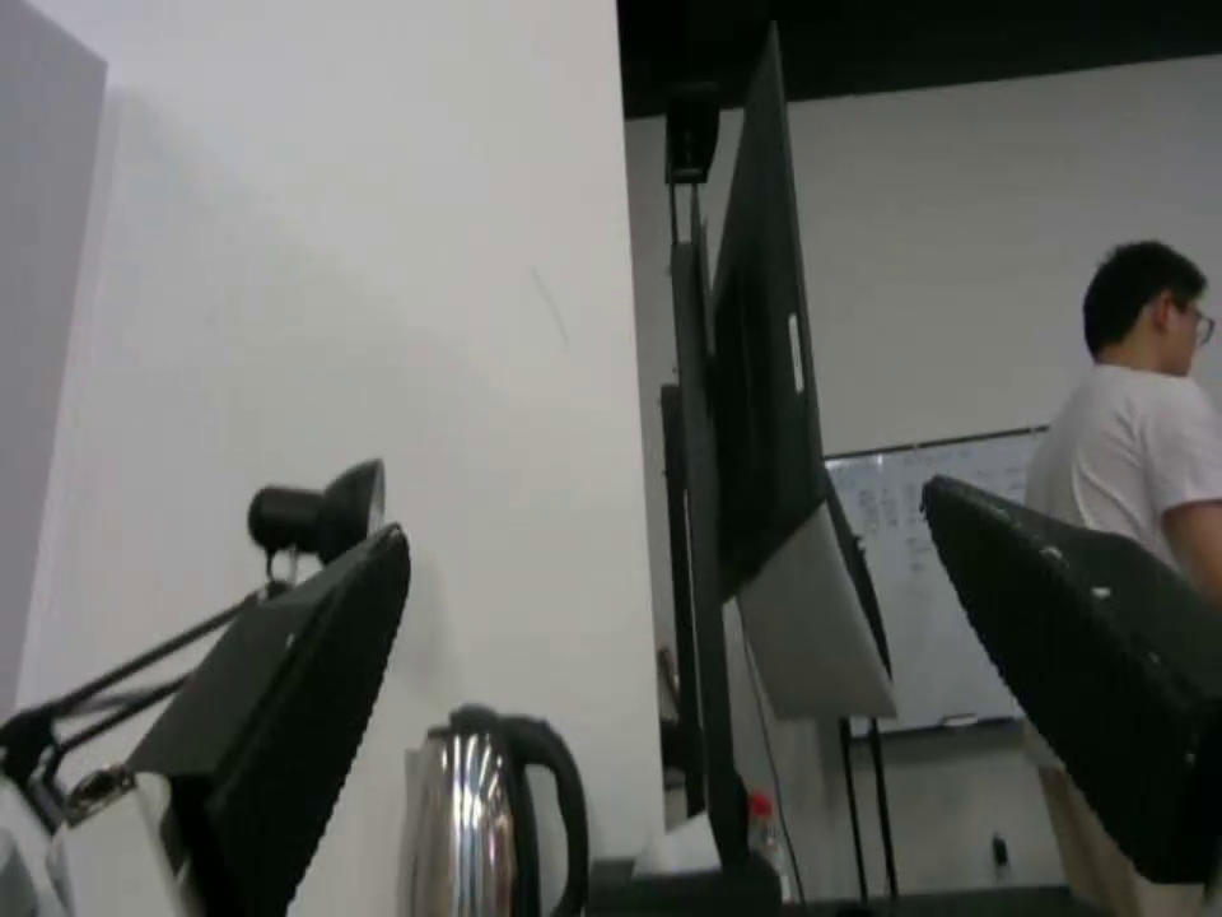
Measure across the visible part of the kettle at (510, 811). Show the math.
Real span ≈ 18.6 cm
Edges: (415, 811), (586, 811)
Span in pixels = 586 - 415 = 171 px
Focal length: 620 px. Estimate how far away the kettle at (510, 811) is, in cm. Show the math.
Depth = focal length × real span / span in pixels = 620 × 18.6 / 171 = 67.4 cm
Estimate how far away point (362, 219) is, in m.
0.90
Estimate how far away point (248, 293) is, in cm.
89.4
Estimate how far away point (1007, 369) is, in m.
2.66
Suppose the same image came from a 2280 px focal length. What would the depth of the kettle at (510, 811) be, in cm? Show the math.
Depth = focal length × real span / span in pixels = 2280 × 18.6 / 171 = 248.0 cm
